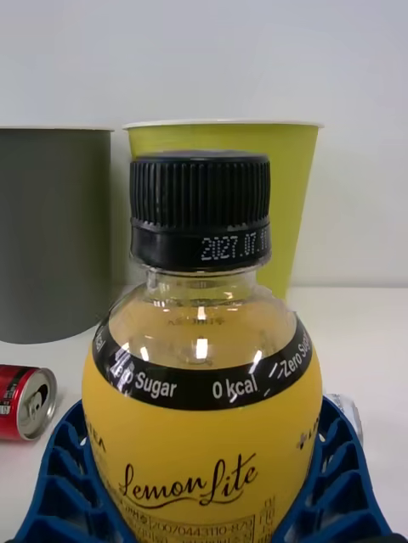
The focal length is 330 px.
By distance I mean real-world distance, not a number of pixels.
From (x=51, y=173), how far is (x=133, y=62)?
191 mm

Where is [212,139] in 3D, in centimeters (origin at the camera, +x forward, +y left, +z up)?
(26.9, -0.7, 10.8)

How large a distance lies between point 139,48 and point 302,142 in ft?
0.800

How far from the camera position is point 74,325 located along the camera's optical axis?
0.393m

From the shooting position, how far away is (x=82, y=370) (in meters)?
0.338

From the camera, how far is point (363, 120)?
16.72 inches

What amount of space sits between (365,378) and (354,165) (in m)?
0.282

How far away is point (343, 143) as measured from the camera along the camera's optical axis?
436 mm

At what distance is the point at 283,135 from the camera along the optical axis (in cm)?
27.6

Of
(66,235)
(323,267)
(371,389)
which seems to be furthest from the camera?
(323,267)

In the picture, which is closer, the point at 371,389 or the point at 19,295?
the point at 371,389

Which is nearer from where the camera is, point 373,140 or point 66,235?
point 66,235

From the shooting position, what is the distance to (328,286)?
52.3 centimetres

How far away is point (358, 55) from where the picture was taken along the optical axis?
396 millimetres

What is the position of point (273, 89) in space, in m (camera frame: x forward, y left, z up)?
(0.409, -0.087, 0.227)

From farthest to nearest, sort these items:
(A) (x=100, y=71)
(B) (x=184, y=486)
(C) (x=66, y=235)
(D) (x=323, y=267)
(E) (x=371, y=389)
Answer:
(D) (x=323, y=267)
(A) (x=100, y=71)
(C) (x=66, y=235)
(E) (x=371, y=389)
(B) (x=184, y=486)

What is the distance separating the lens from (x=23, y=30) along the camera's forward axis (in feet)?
1.265

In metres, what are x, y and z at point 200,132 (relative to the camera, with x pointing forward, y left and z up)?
(0.268, 0.002, 0.113)

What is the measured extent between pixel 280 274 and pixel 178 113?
0.241 meters

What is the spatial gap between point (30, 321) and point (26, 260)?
0.074 m

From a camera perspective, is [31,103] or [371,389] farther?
[31,103]

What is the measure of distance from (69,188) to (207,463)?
1.024 ft

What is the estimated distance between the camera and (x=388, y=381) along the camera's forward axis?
12.51 inches
